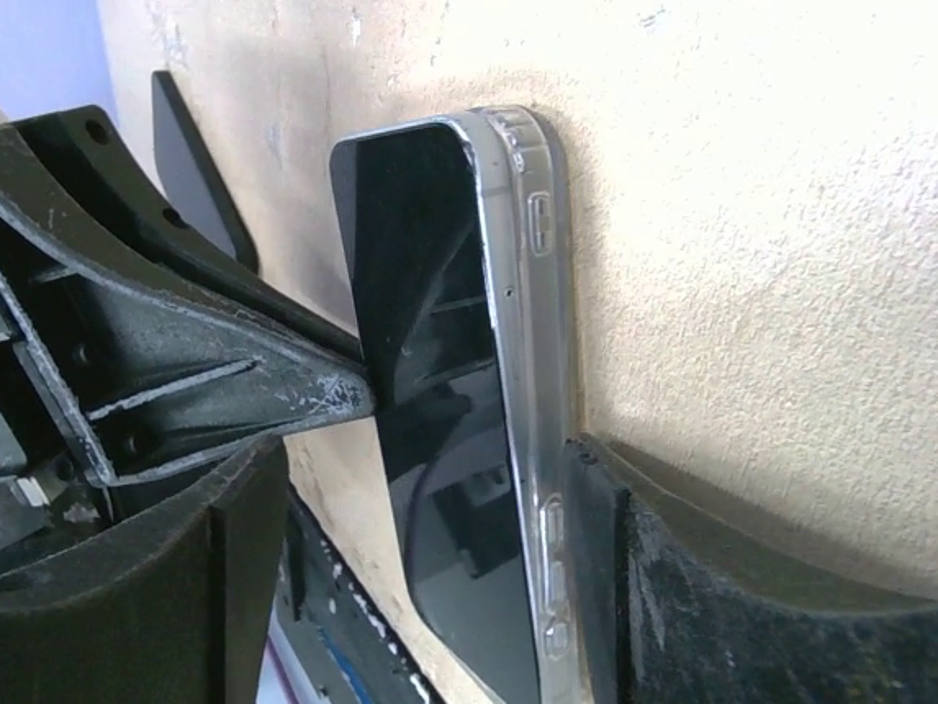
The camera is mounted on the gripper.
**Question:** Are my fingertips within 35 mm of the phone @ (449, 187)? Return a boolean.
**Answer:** False

